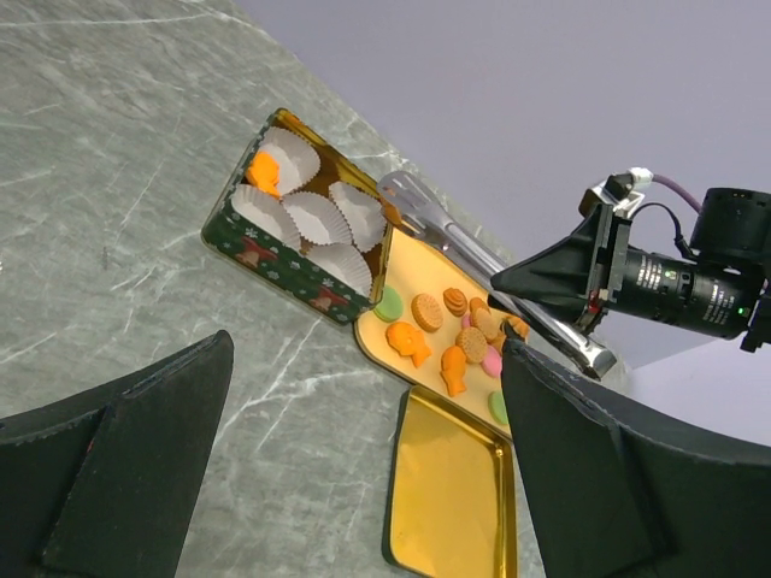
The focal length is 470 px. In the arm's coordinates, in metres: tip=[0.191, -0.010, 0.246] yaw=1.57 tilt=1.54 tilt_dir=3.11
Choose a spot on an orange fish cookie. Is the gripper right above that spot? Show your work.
Orange fish cookie: at (405, 337)
Going straight down, the gripper lands at: (111, 488)
Error right in the picture: about 0.234 m
Error up in the picture: about 0.197 m
Picture right, in the arm's axes = (cos(yaw), sin(yaw)) = (cos(1.57), sin(1.57)) = (0.001, 1.000)
Picture up, in the arm's axes = (-sin(yaw), cos(yaw)) = (-1.000, 0.001)
Move = error right * picture right + error up * picture up = 0.234 * (0.001, 1.000) + 0.197 * (-1.000, 0.001) = (-0.197, 0.234) m
New position = tip + move = (0.191, -0.010) + (-0.197, 0.234) = (-0.006, 0.224) m
Length of the move = sqrt((-0.197)^2 + 0.234^2) = 0.306 m
Lined up (within 0.02 m)? 0.306 >= 0.02, so no
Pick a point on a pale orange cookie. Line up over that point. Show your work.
Pale orange cookie: at (427, 312)
Going straight down, the gripper lands at: (111, 488)
Error right in the picture: about 0.274 m
Error up in the picture: about 0.250 m
Picture right, in the arm's axes = (cos(yaw), sin(yaw)) = (cos(1.57), sin(1.57)) = (0.001, 1.000)
Picture up, in the arm's axes = (-sin(yaw), cos(yaw)) = (-1.000, 0.001)
Move = error right * picture right + error up * picture up = 0.274 * (0.001, 1.000) + 0.250 * (-1.000, 0.001) = (-0.250, 0.274) m
New position = tip + move = (0.191, -0.010) + (-0.250, 0.274) = (-0.059, 0.264) m
Length of the move = sqrt((-0.250)^2 + 0.274^2) = 0.371 m
Lined up before the move (within 0.02 m)? 0.371 >= 0.02, so no
